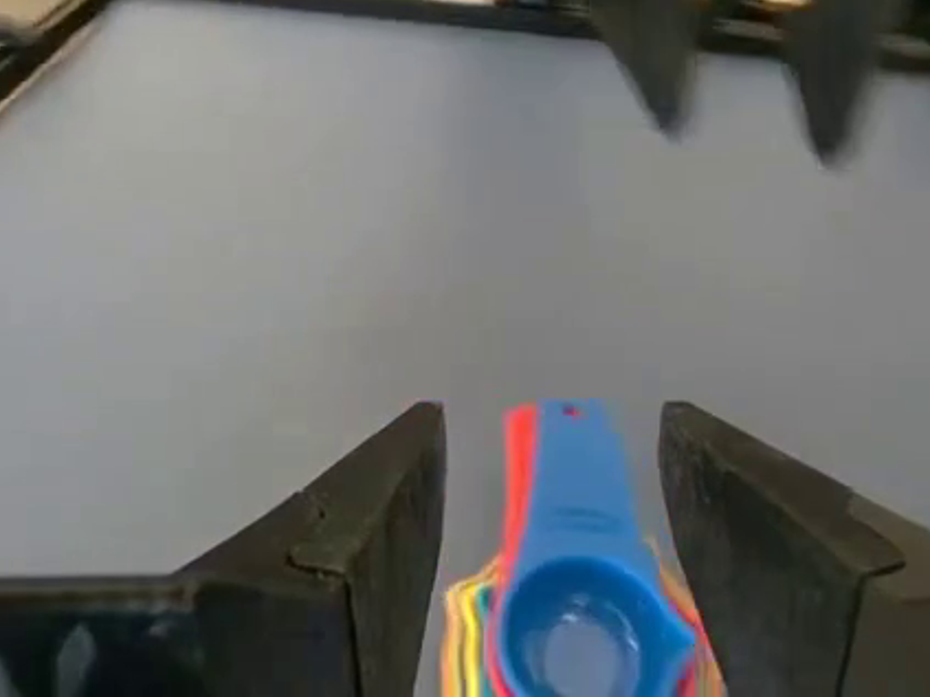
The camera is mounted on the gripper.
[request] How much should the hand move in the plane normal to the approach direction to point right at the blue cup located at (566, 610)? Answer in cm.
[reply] You'd move 1.4cm to the right and 11.1cm down.
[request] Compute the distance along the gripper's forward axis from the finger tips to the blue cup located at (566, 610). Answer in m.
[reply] Estimated 0.082m.
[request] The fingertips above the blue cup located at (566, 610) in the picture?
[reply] Yes.
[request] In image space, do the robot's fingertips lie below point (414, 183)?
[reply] Yes.
